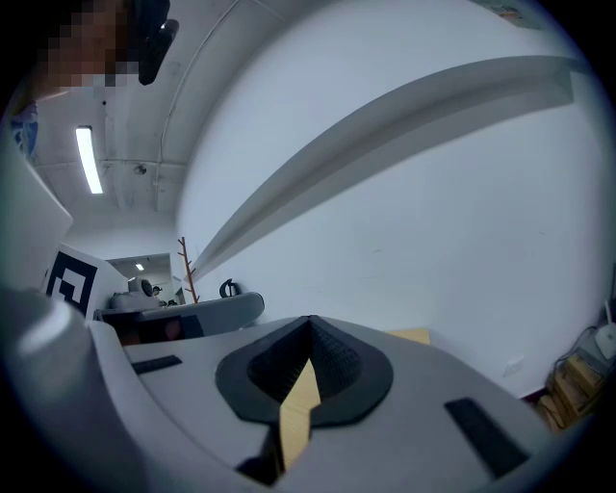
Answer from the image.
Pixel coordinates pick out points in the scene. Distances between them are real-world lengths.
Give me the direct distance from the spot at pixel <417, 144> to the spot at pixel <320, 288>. roughly 737 millimetres
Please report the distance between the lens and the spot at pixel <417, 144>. roughly 399 millimetres
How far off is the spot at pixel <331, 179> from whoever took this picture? roughly 613 millimetres
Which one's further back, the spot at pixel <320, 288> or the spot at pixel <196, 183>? the spot at pixel <196, 183>
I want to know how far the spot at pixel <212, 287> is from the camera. roughly 1638 millimetres
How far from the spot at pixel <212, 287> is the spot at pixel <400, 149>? roughly 2188 millimetres
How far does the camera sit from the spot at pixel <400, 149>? roughly 436 millimetres
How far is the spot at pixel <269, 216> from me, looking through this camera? roughly 867 millimetres
